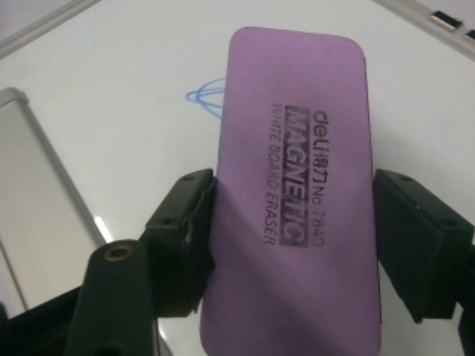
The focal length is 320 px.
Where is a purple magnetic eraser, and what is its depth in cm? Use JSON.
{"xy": [290, 304], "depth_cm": 8.3}
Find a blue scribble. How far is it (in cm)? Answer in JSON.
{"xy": [211, 91], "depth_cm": 21.0}
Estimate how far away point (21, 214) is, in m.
0.187
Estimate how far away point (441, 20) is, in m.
0.208
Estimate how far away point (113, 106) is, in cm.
21.6
